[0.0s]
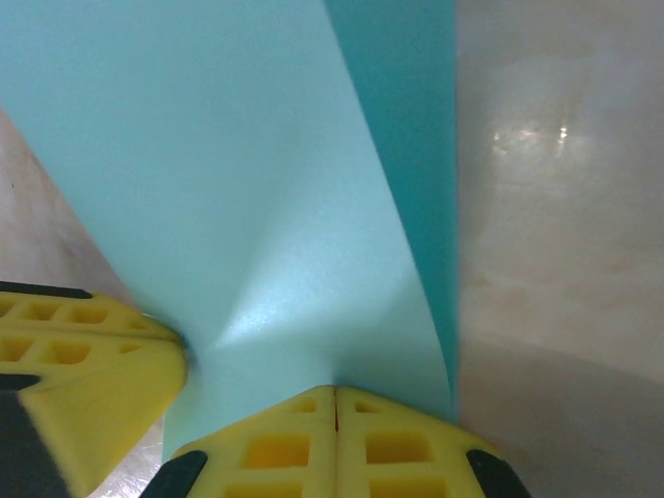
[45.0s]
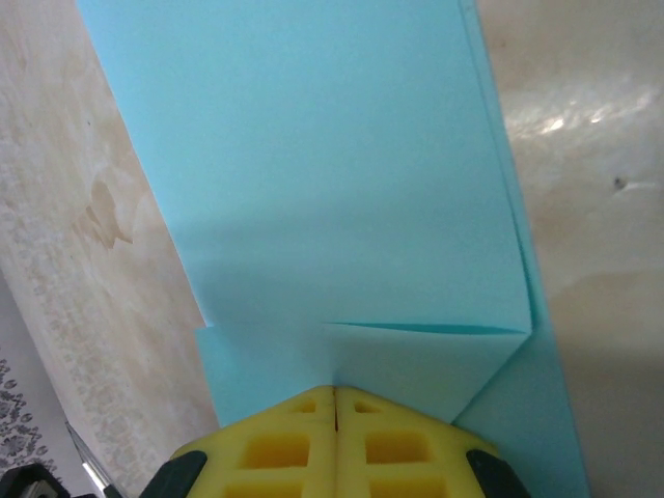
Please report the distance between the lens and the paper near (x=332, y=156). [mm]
70
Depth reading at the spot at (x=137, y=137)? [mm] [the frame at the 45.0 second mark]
121
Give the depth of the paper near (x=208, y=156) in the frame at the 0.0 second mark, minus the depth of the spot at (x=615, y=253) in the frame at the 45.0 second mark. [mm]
52
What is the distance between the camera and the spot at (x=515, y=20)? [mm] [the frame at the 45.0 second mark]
45
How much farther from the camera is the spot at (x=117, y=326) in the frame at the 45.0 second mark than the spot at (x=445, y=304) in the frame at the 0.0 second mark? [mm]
141
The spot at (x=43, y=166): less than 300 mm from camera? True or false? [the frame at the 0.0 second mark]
true
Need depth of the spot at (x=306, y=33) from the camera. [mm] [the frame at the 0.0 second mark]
73
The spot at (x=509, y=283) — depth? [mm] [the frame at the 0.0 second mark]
64
